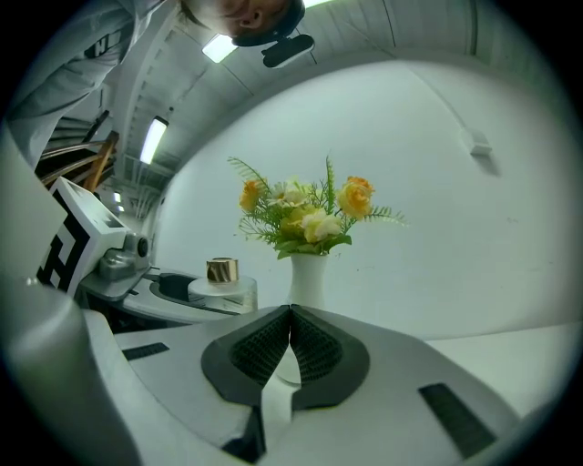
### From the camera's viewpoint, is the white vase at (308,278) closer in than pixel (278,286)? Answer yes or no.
yes

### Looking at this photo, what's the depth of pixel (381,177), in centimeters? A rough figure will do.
37cm

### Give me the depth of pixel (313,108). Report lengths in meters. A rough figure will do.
0.59m

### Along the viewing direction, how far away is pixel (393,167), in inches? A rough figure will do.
14in

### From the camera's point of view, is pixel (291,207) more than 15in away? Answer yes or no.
no

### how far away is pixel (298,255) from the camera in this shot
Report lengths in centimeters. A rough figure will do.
18cm

